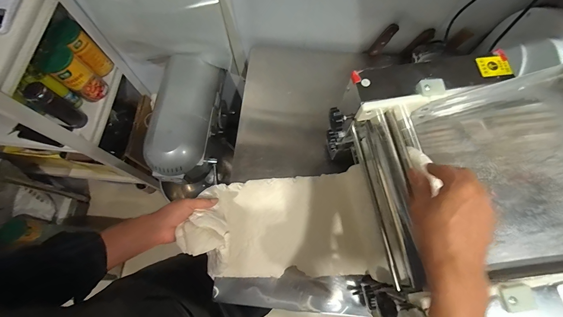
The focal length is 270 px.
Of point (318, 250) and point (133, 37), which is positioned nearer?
point (318, 250)

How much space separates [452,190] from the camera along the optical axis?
0.310 m

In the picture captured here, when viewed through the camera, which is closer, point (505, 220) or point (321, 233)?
point (505, 220)

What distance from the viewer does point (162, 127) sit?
89.8 cm

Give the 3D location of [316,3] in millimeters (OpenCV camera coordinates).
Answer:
(103, -461, 803)

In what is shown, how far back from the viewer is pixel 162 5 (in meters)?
0.717

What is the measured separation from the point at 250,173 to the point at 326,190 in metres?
0.218

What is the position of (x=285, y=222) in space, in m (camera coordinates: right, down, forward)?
(0.010, 0.168, 0.710)

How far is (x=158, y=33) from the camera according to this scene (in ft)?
2.715

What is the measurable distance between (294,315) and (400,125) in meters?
1.228

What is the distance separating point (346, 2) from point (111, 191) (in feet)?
5.398

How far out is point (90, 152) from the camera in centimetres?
104.8

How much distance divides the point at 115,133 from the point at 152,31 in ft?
2.011

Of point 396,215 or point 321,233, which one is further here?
point 321,233

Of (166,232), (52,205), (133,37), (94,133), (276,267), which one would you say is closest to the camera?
(166,232)

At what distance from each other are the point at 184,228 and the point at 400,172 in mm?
430

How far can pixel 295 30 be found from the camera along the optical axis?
89.1 centimetres

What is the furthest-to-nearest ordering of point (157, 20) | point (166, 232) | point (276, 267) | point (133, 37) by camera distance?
point (133, 37), point (157, 20), point (276, 267), point (166, 232)

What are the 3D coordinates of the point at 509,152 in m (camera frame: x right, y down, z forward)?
(0.391, -0.010, 0.464)

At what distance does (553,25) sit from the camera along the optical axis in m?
0.646

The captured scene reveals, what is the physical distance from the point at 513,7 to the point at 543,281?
71.7cm

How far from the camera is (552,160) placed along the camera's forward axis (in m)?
0.443

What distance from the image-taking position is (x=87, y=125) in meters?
1.007
